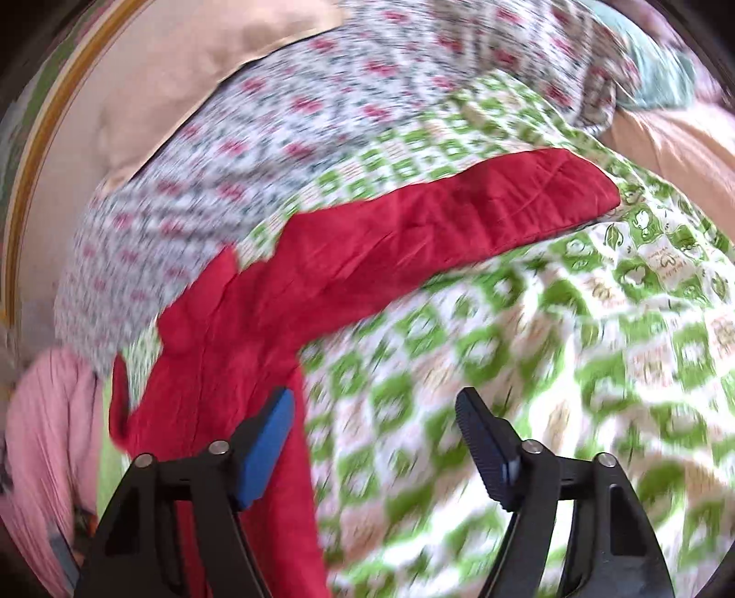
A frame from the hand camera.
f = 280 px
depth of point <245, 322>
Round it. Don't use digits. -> thirty-four centimetres
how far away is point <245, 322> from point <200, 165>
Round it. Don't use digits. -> thirty-two centimetres
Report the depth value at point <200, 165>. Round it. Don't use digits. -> thirty-nine centimetres
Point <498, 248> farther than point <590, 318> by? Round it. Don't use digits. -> six centimetres
